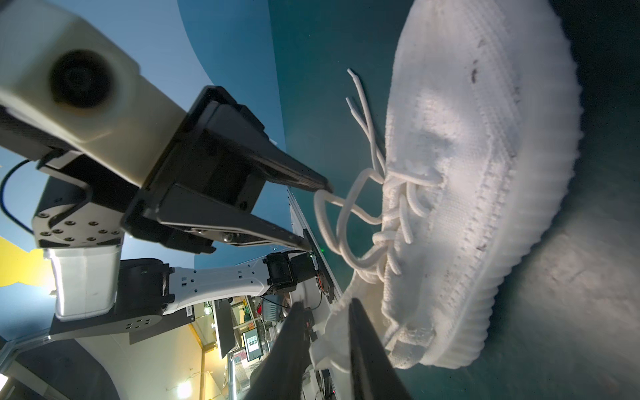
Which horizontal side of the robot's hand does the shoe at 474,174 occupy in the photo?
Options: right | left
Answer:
right
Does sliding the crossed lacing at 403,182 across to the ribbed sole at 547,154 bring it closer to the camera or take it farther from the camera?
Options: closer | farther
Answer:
closer
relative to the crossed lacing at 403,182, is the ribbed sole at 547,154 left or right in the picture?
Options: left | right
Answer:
right
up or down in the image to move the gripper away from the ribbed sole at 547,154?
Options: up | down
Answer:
down
